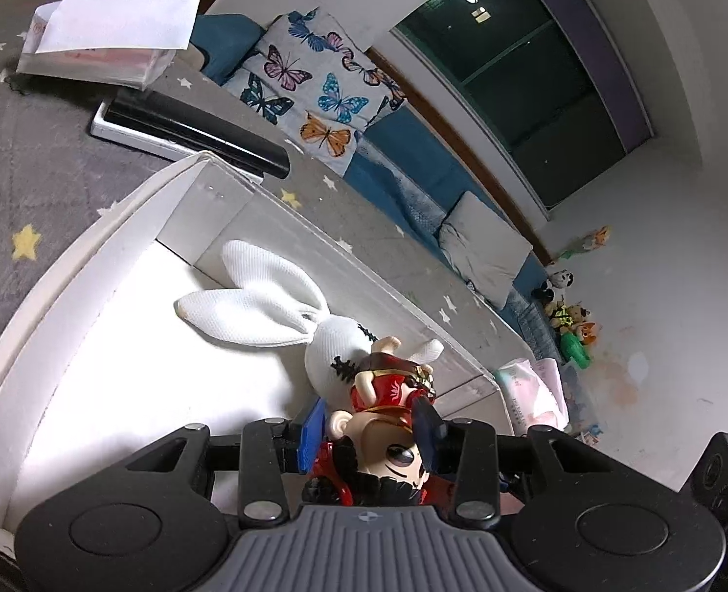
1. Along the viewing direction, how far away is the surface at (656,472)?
49.6 in
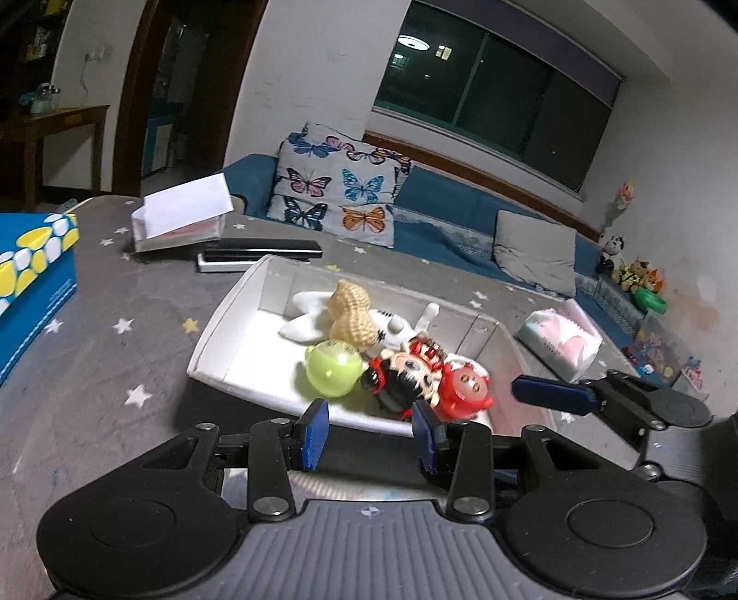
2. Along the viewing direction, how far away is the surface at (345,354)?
10.6 in
